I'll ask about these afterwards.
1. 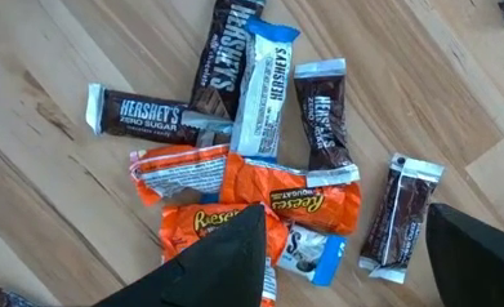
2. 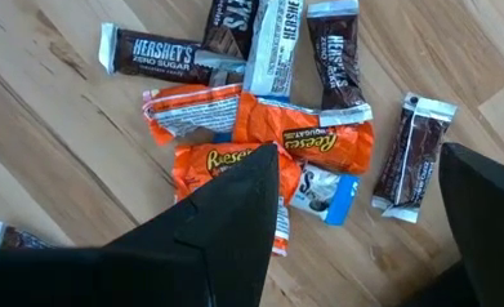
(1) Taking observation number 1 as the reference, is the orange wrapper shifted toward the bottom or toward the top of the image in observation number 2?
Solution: toward the top
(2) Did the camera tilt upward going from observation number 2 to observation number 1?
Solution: yes
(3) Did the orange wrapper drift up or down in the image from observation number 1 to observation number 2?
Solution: up
